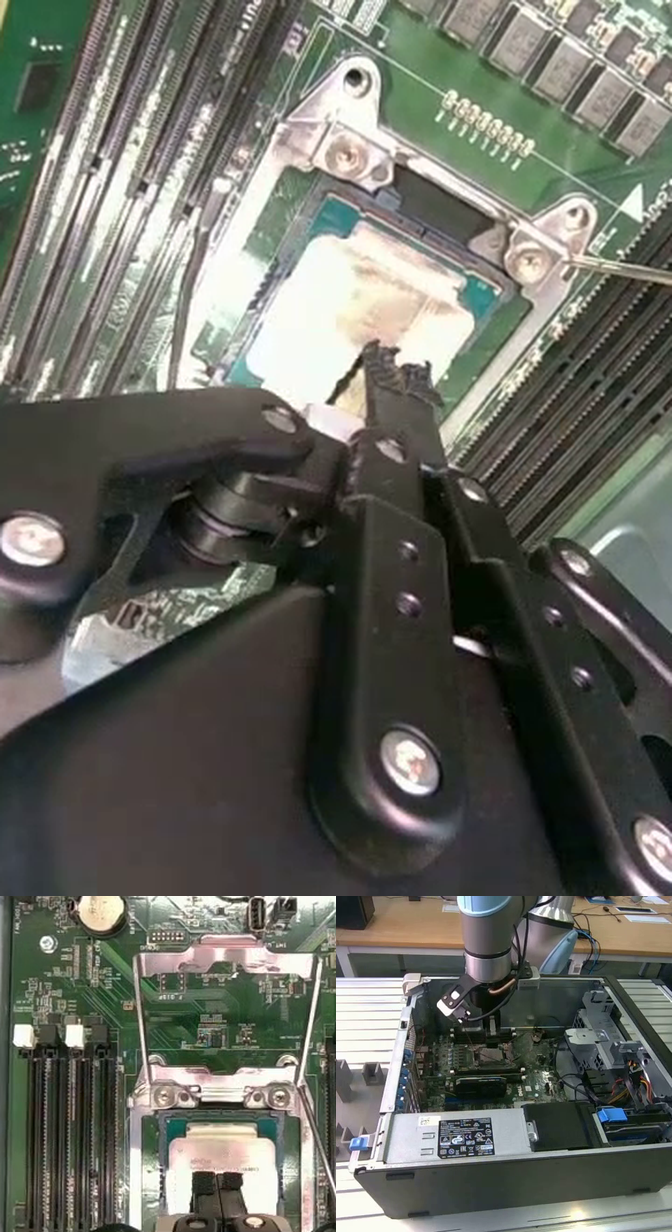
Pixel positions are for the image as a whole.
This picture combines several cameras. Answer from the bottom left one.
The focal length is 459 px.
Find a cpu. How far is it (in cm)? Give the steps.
Position in the image: (225, 1146)
Endpoints: (167, 1167), (276, 1168)
Size in the image = √((276 − 167)² + (1168 − 1167)²) = 109 px
Actual size ≈ 4.3 cm
Depth = focal length × actual size / size in the image = 459 × 4.3 / 109 = 18.1 cm
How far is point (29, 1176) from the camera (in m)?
0.188
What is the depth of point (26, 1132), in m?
0.189
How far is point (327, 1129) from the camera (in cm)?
18.7
